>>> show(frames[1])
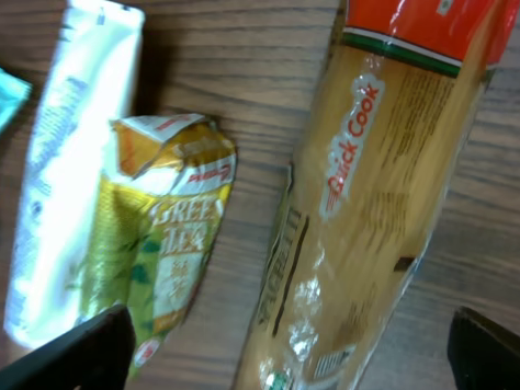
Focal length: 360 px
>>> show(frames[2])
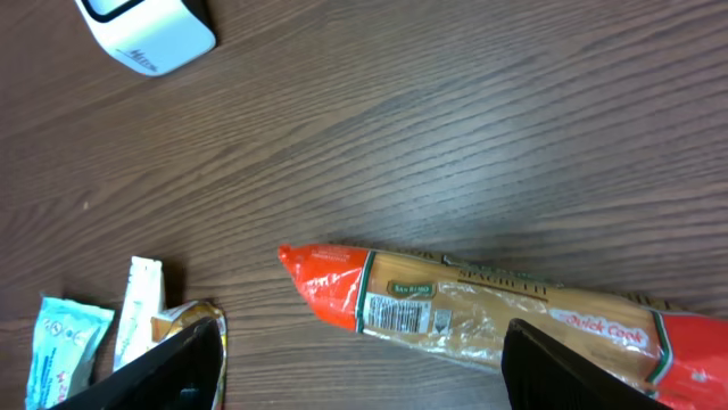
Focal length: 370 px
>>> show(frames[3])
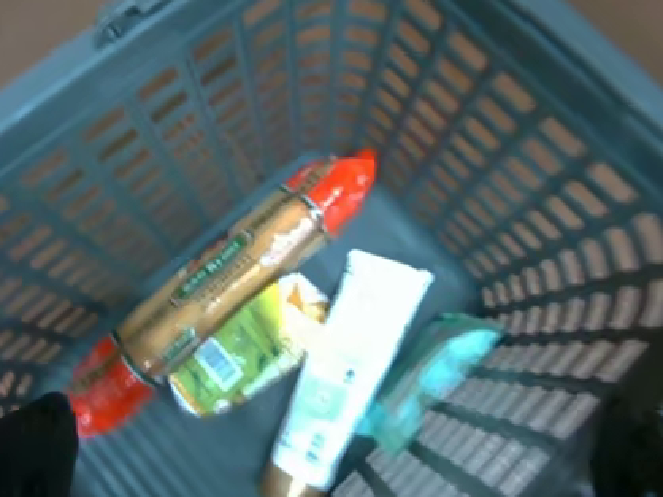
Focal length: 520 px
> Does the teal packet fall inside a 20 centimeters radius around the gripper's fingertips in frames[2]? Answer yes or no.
no
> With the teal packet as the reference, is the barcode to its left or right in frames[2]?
right
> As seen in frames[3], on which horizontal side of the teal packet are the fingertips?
left
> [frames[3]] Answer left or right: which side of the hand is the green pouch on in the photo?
left
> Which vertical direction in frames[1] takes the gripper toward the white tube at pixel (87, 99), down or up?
up
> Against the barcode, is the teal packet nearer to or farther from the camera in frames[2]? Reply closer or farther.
farther
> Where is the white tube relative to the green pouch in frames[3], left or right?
right
